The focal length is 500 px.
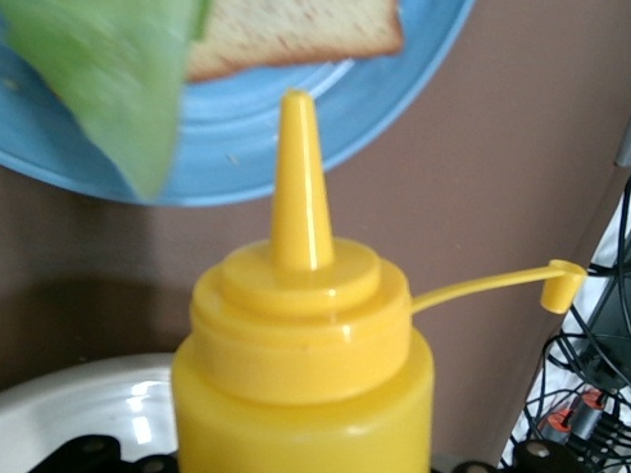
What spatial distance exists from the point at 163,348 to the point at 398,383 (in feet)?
0.524

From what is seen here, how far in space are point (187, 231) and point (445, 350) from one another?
0.785 feet

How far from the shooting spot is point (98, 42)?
3.90 inches

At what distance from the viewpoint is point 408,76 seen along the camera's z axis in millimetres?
190

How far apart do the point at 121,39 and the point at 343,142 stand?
0.101m

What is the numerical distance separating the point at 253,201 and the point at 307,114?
13.0 cm

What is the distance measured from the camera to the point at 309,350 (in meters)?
0.077

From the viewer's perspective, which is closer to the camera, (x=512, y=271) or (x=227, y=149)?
(x=227, y=149)

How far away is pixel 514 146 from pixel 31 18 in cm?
25.9

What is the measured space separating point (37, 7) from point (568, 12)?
0.852 ft

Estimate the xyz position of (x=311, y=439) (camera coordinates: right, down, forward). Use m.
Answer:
(-0.001, 0.031, 0.076)

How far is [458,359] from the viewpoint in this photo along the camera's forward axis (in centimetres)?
38.4

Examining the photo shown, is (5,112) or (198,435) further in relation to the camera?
(5,112)

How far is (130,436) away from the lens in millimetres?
218

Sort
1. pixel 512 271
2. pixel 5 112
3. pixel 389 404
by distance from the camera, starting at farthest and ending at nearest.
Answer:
pixel 512 271 > pixel 5 112 > pixel 389 404

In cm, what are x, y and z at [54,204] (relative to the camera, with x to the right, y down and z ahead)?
(-8.6, -1.1, 17.0)

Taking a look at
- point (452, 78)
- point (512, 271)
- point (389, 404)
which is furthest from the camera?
point (512, 271)

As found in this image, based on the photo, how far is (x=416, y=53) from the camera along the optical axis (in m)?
0.189

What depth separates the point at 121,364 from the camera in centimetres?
18.5

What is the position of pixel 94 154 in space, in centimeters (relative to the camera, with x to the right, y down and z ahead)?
(-6.4, -2.4, 14.9)

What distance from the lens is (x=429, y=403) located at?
0.090 metres

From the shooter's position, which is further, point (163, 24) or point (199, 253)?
point (199, 253)

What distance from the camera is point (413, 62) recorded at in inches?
7.46
